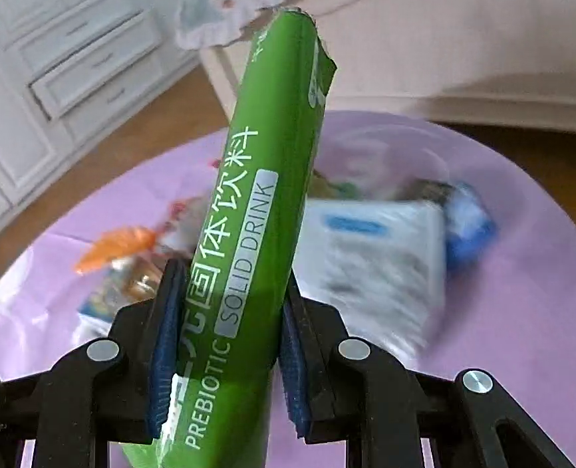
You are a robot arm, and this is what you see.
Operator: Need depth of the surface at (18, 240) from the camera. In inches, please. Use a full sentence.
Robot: The surface at (18, 240) lies at roughly 64.1 in from the camera.
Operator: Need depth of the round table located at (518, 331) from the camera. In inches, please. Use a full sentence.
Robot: The round table located at (518, 331) lies at roughly 8.3 in from the camera.
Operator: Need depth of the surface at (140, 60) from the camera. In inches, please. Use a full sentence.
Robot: The surface at (140, 60) lies at roughly 86.1 in from the camera.
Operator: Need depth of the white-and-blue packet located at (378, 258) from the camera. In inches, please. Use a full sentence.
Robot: The white-and-blue packet located at (378, 258) lies at roughly 9.2 in from the camera.
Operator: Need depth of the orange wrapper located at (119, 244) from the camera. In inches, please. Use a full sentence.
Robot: The orange wrapper located at (119, 244) lies at roughly 13.3 in from the camera.
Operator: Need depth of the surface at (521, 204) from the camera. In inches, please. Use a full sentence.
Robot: The surface at (521, 204) lies at roughly 10.7 in from the camera.
